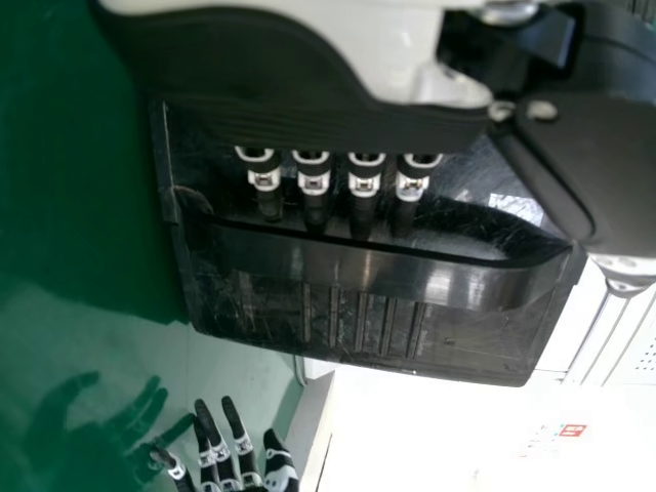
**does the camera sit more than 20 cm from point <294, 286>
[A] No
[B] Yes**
B

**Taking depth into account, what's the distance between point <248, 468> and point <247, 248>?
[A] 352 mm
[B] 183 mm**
B

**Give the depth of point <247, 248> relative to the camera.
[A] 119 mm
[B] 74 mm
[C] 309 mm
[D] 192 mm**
D

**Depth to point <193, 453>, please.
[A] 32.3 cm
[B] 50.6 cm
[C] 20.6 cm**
A

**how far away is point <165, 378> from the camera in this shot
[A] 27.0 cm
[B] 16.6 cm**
A

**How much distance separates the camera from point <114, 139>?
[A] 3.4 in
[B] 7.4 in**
B

